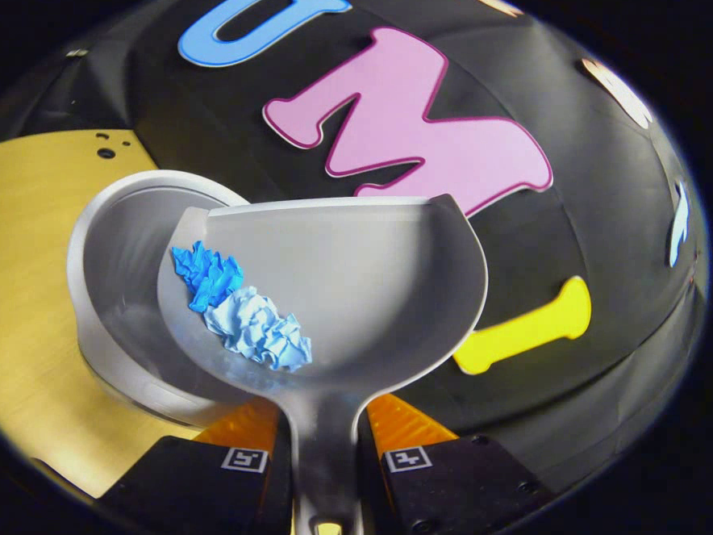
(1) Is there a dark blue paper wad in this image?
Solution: yes
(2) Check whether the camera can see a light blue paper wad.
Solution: yes
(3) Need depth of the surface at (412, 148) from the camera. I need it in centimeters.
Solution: Around 30.7 centimeters.
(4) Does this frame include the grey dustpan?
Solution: yes
